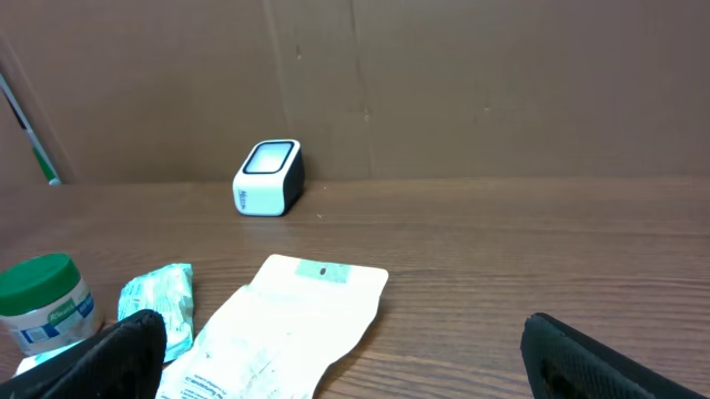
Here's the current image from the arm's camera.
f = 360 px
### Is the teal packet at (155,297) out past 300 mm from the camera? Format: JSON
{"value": true}

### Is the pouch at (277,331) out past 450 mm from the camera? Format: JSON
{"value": false}

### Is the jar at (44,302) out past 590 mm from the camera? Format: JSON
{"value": false}

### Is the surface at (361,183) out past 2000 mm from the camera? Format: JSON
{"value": false}

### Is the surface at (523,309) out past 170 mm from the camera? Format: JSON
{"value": true}

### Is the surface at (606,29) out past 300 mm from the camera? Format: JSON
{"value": true}

